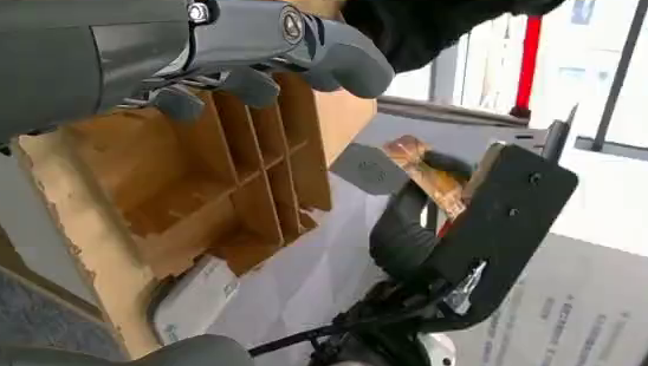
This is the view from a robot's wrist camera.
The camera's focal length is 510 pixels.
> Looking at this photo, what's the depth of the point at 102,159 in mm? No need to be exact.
Approximately 374 mm
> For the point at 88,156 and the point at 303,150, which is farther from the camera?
The point at 303,150
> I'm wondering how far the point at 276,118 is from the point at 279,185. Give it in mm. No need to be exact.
Approximately 81 mm
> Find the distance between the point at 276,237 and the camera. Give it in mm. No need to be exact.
Approximately 494 mm
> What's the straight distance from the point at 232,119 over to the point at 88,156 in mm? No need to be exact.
Approximately 112 mm
